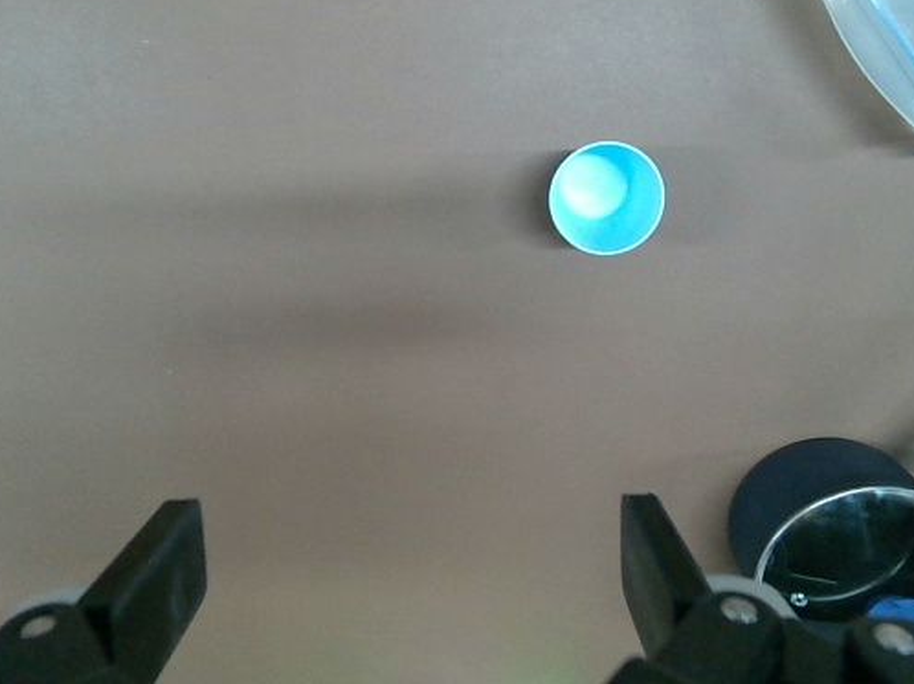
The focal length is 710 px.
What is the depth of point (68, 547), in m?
0.654
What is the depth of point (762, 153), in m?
0.541
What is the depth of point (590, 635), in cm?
63.7
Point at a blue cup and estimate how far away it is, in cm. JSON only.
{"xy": [606, 187], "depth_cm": 53.9}
